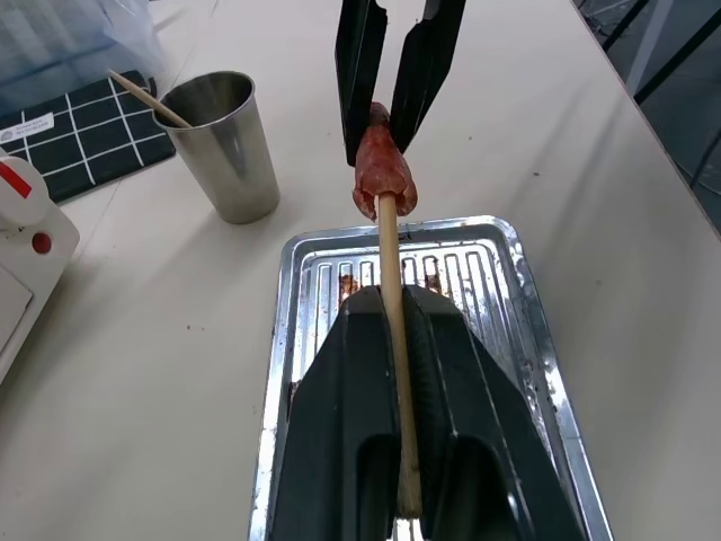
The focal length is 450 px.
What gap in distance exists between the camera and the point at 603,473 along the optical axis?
0.573ft

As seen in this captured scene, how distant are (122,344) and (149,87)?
0.962 feet

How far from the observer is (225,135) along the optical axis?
262 mm

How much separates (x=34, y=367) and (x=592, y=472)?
11.62 inches

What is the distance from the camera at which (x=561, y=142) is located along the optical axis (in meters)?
0.313

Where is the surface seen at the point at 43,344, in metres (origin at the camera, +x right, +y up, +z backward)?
(-0.190, -0.044, -0.267)

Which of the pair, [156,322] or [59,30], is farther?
[59,30]

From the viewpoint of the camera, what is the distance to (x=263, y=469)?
0.198m

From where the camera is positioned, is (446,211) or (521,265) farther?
(446,211)

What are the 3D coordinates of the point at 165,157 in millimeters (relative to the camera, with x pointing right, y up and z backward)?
(-158, 94, -363)

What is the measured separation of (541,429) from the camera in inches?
7.41

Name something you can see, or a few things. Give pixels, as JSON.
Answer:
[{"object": "thin pale wooden skewer", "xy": [390, 306]}]

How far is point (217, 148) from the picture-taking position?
0.264 meters

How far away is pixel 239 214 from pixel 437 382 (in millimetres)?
262

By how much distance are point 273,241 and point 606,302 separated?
199 millimetres

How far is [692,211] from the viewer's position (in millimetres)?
257

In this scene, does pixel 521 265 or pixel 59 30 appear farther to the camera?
pixel 59 30

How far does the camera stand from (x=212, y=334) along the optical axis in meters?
0.254
